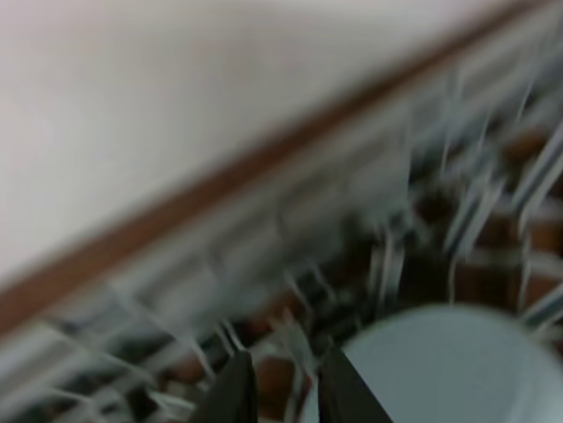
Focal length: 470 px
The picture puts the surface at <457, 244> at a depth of 0.270 m.
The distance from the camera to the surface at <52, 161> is 0.258 m.
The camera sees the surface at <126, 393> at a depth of 0.261 m.
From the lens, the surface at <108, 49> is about 0.225 m away.
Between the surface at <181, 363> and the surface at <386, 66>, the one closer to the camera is the surface at <181, 363>.
